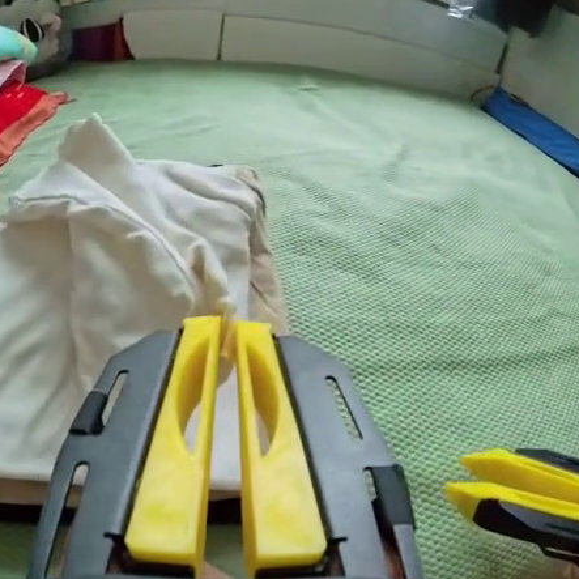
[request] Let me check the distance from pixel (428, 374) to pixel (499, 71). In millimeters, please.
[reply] 1899
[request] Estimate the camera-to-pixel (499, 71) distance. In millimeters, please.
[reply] 1518
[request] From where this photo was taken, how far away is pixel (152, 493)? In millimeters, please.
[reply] 63
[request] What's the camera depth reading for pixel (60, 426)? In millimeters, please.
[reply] 189
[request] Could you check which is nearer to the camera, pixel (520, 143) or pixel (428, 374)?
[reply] pixel (428, 374)
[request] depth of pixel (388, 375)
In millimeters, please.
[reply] 332
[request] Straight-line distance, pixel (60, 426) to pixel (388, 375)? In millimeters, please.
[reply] 277
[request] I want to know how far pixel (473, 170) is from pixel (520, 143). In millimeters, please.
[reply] 641
